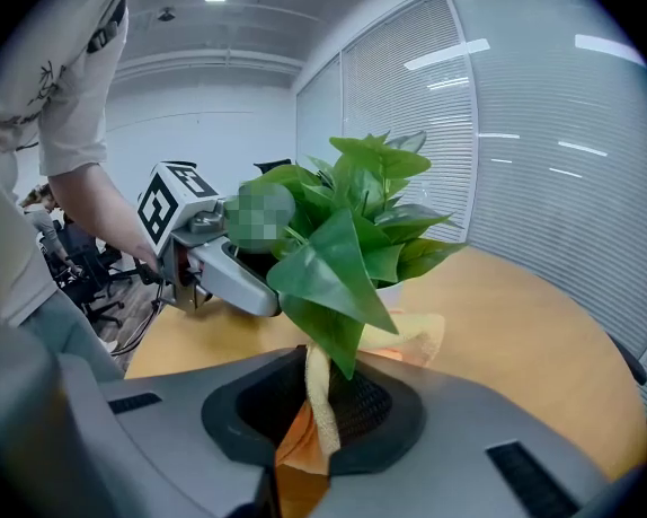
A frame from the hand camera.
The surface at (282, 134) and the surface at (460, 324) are 276.0 cm apart.
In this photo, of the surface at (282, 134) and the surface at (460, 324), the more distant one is the surface at (282, 134).
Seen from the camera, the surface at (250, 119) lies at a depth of 189.2 cm.
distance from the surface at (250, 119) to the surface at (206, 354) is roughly 284.5 cm
